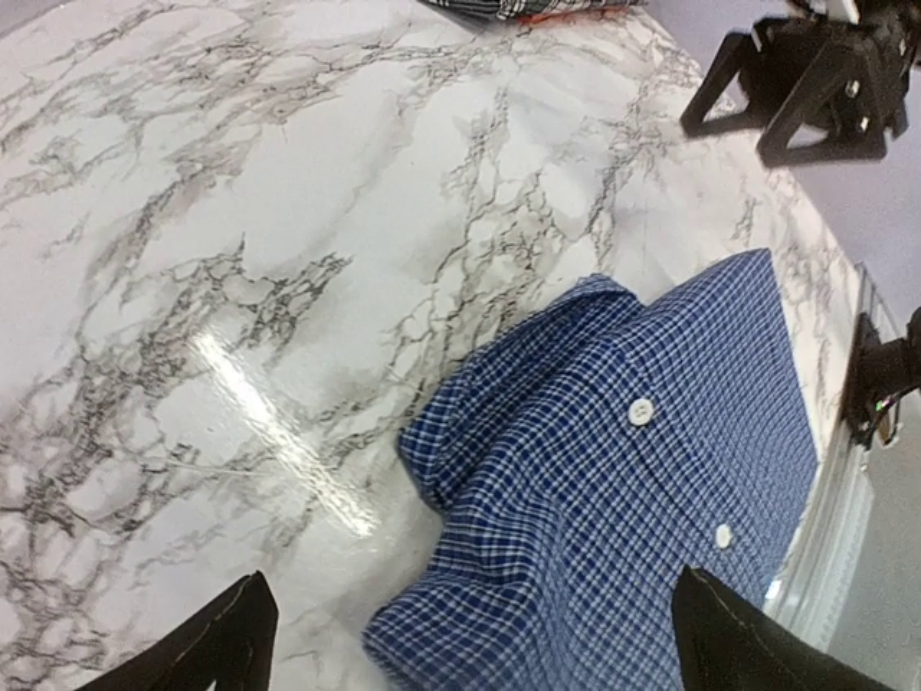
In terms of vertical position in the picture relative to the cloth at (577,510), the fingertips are further down.
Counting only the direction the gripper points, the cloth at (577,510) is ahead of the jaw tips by 8.8 cm.
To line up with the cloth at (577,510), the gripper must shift right.
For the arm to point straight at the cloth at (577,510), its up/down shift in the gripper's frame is 5.4 cm down.
